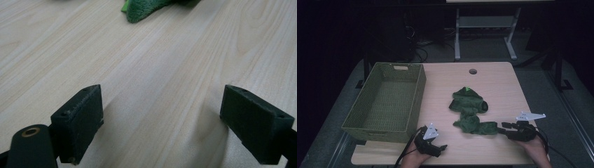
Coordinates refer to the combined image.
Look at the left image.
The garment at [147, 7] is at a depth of 14 centimeters.
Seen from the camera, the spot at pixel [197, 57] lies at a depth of 13 centimeters.
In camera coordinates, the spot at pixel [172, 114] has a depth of 10 centimeters.
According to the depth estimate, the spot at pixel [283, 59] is 13 centimeters from the camera.
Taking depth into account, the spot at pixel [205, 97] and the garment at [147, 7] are 10 centimeters apart.
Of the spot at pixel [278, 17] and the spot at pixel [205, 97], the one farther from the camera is the spot at pixel [278, 17].
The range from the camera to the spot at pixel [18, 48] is 13 centimeters.
